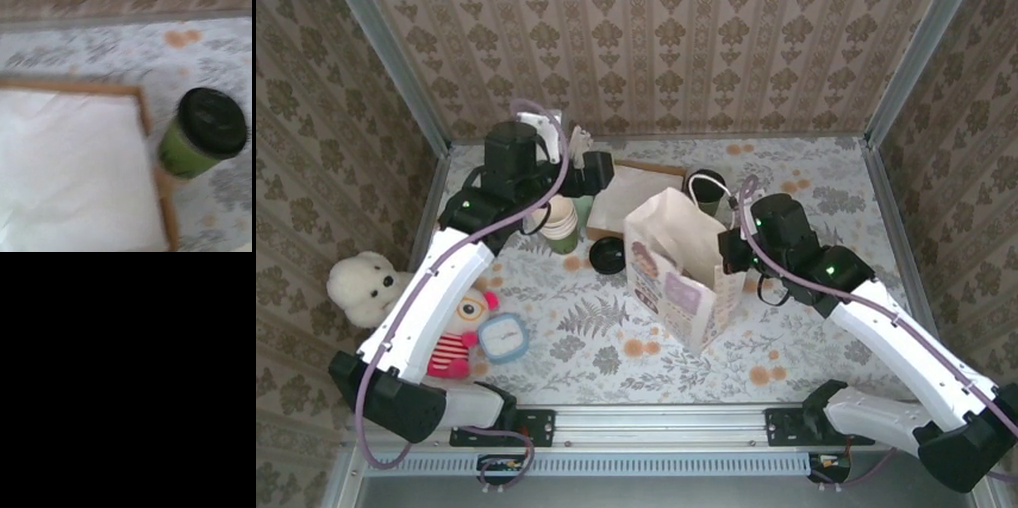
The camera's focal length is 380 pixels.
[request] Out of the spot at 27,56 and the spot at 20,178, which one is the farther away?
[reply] Seen from the camera, of the spot at 27,56 and the spot at 20,178 the further one is the spot at 27,56.
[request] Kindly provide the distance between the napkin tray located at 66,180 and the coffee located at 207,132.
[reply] The actual distance between the napkin tray located at 66,180 and the coffee located at 207,132 is close to 15.8 centimetres.
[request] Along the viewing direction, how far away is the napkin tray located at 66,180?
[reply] Relative to the camera, the napkin tray located at 66,180 sits at a depth of 41.8 centimetres.
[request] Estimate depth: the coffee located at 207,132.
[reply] The distance between the lens and the coffee located at 207,132 is 40.4 centimetres.
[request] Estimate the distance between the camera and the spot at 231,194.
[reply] The distance between the lens and the spot at 231,194 is 52.3 centimetres.
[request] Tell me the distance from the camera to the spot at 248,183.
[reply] From the viewpoint of this photo, the spot at 248,183 is 53.9 centimetres away.
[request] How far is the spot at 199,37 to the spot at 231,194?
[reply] In the real scene, the spot at 199,37 and the spot at 231,194 are separated by 28.5 centimetres, point to point.
